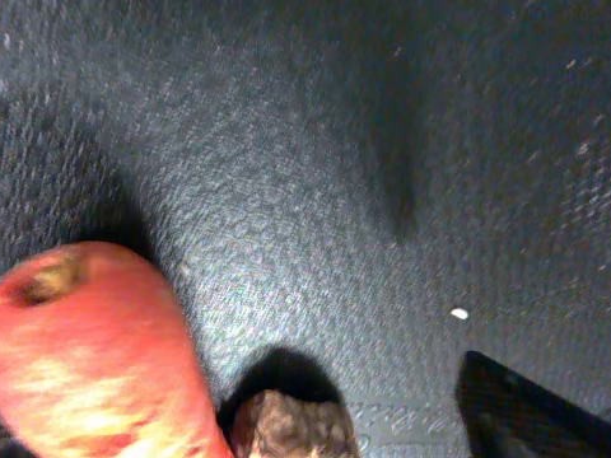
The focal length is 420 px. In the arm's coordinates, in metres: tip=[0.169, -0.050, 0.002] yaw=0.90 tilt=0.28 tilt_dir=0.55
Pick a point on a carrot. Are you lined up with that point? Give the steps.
Carrot: pixel (92, 379)
Where the gripper would land: (247, 333)
Error right in the picture ≈ -0.031 m
Error up in the picture ≈ 0.026 m, after correcting for the viewing angle (in raw pixels, the point is below the landing spot)
Picture right, in the arm's axes = (cos(yaw), sin(yaw)) = (cos(0.90), sin(0.90)) = (0.622, 0.783)
Picture up, in the arm's axes = (-sin(yaw), cos(yaw)) = (-0.783, 0.622)
Move = error right · picture right + error up · picture up = -0.031 · (0.622, 0.783) + 0.026 · (-0.783, 0.622) = (-0.040, -0.008) m
Goal = tip + move = (0.169, -0.050) + (-0.040, -0.008) = (0.129, -0.058) m
Distance to move = √((-0.040)² + (-0.008)²) = 0.041 m
Lined up (within 0.02 m)? 0.041 ≥ 0.02, so no
